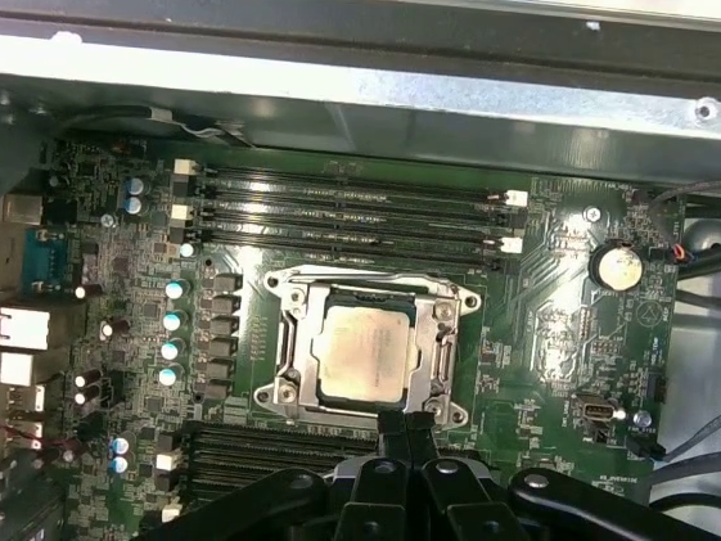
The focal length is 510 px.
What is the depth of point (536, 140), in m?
0.170
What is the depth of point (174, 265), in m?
0.244
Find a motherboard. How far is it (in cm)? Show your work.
Position in the image: (274, 297)
Endpoints: (73, 337), (666, 352)
Size in the image = √((666 − 73)² + (352 − 337)²) = 593 px
True size ≈ 28.4 cm
Depth = focal length × true size ÷ size in the image = 510 × 28.4 ÷ 593 = 24.4 cm
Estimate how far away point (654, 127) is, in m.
0.091
